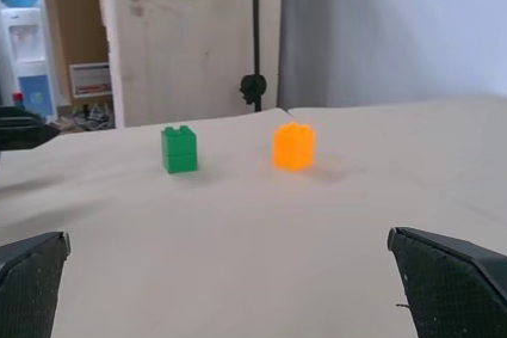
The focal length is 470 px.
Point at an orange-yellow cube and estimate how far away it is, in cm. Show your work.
Location: (295, 140)
Edge pixels: (294, 122), (294, 170)
Size in pixels = 170 − 122 = 48 px
True size ≈ 5.0 cm
Distance = focal length × true size / size in pixels = 470 × 5.0 / 48 = 49.0 cm
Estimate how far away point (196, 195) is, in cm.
44.8
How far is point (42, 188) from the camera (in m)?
0.475
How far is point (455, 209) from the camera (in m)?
0.400
